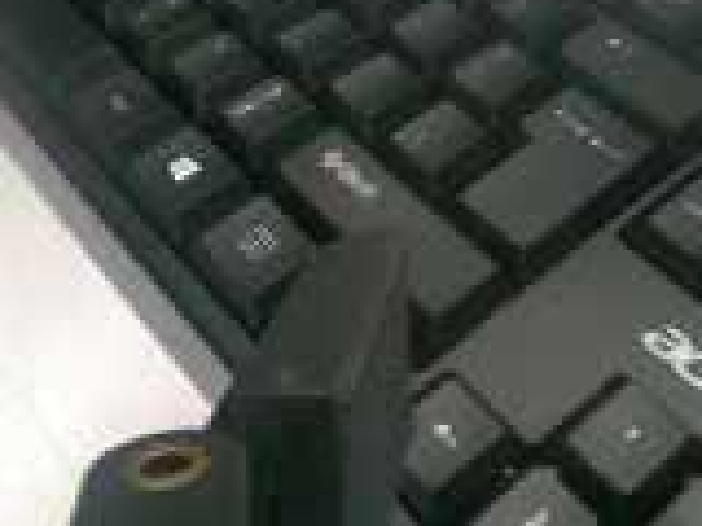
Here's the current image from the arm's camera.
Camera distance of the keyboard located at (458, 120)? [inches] 6.8
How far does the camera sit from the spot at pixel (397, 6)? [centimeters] 19.7
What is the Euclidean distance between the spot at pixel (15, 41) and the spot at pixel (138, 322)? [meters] 0.071
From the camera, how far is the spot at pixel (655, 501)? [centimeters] 13.0
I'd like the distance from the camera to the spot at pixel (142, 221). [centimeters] 17.9
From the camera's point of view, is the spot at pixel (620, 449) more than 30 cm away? nope
